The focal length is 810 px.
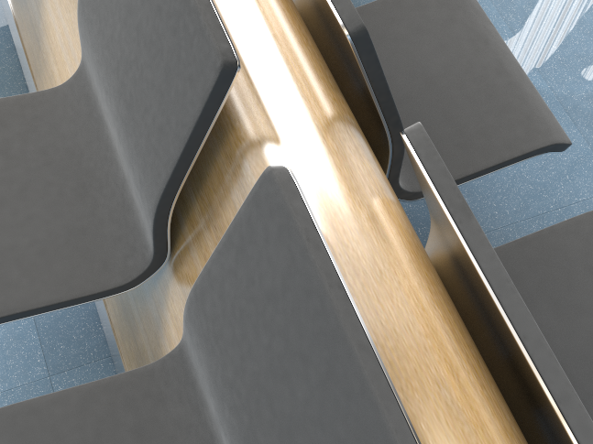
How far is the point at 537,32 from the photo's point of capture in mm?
2142

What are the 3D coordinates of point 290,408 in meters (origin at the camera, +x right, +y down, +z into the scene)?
(-0.01, 0.23, 1.00)

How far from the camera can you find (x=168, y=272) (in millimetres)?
1467

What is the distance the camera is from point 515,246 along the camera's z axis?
1.55 meters

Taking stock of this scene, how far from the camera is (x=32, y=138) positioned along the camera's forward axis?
161 centimetres

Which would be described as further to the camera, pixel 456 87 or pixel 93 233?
pixel 456 87

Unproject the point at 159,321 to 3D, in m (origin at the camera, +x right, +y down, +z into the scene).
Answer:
(-0.26, 0.19, 1.53)

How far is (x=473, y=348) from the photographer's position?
3.44 ft

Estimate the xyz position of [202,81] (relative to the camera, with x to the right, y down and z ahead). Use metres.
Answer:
(-0.13, -0.19, 1.13)

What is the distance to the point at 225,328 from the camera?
1123 millimetres

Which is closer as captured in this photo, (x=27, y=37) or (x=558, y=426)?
(x=558, y=426)

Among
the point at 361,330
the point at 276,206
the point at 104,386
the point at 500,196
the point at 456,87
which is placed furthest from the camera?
the point at 500,196

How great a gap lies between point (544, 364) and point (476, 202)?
1.21 m

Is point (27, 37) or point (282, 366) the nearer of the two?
point (282, 366)

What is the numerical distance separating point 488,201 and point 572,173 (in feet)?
0.82

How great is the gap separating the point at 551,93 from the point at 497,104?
2.09 feet

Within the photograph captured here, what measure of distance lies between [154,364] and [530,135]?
88 cm

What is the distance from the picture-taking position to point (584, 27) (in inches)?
94.7

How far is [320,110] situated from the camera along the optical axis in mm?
1187

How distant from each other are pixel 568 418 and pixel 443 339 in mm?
196

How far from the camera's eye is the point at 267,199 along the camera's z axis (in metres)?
1.01

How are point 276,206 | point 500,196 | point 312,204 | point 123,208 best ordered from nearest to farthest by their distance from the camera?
point 276,206 < point 312,204 < point 123,208 < point 500,196

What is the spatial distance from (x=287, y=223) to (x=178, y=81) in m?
0.34
